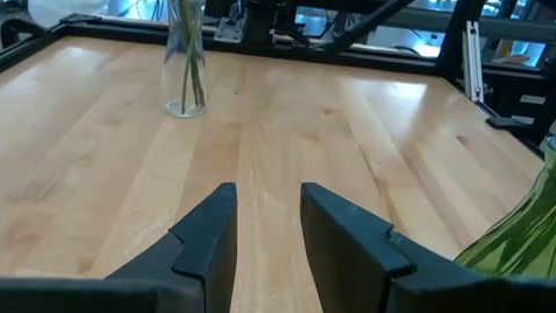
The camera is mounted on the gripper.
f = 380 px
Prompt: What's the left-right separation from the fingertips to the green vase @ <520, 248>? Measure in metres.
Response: 0.164 metres to the right to line up with the green vase @ <520, 248>.

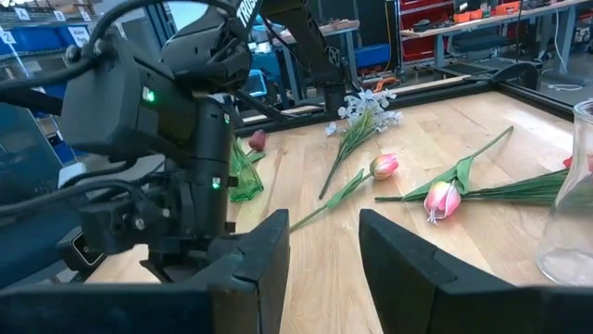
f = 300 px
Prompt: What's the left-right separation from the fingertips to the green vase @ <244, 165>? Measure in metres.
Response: 0.098 metres to the left to line up with the green vase @ <244, 165>.

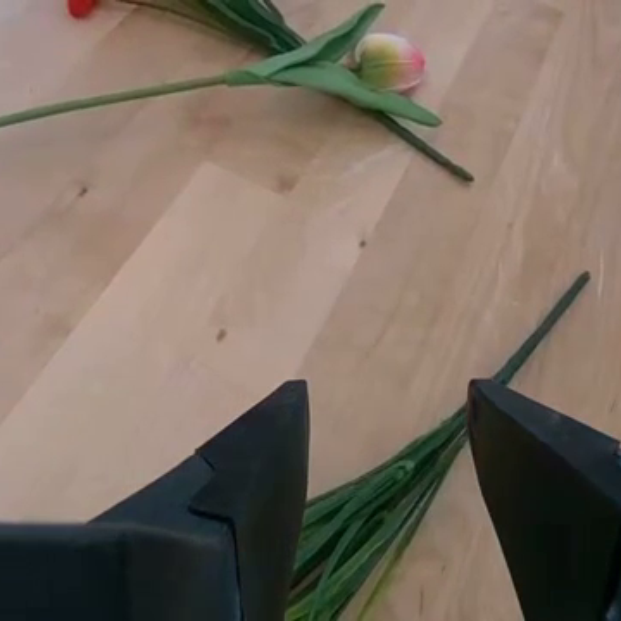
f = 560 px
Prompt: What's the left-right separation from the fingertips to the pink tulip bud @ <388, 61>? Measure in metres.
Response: 0.019 metres to the right to line up with the pink tulip bud @ <388, 61>.

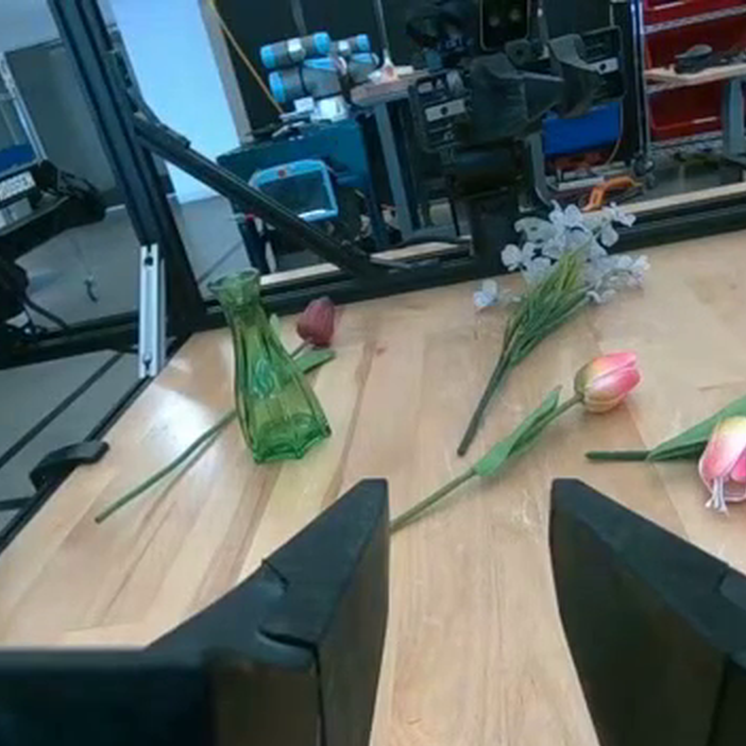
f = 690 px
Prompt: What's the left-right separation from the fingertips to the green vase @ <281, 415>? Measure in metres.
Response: 0.102 metres to the left to line up with the green vase @ <281, 415>.

